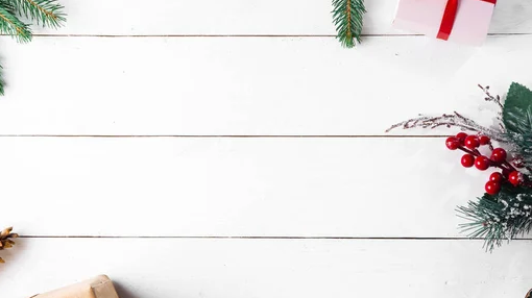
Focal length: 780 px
Q1. What's the depth of the surface at column 224, row 148 in this frame? Measure in centimetres. Just the number.
A1. 78.0

Q2. Please compute the straight-line distance between the berry cluster at pixel column 486, row 160 and the surface at column 248, row 95. Measure in centimetres. Just the number.
A2. 23.5

Q3. How far is the surface at column 337, row 215 from where the picture was taken? Measure in centimetres. Just the number.
A3. 78.1

Q4. Can you measure the surface at column 224, row 148 to the surface at column 337, row 215? Measure in centimetres. Just the number.
A4. 13.1

Q5. Tell me the distance from the camera to the berry cluster. Measure in centimetres. Just the number.
A5. 73.3

